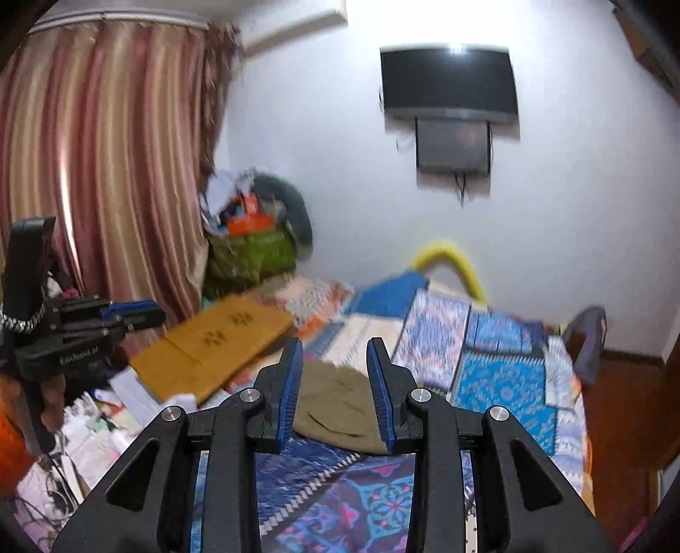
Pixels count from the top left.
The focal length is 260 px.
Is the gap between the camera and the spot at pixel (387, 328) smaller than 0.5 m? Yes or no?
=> No.
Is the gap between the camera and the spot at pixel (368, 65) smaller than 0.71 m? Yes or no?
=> No.
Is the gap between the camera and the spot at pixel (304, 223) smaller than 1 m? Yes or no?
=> No.
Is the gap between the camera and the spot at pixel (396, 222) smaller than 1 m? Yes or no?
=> No.
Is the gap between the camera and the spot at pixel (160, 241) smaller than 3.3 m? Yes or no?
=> Yes.
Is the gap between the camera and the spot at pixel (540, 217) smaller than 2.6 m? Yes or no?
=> Yes.
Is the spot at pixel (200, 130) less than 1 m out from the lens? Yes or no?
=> No.
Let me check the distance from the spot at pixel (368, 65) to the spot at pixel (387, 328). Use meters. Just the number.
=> 1.52
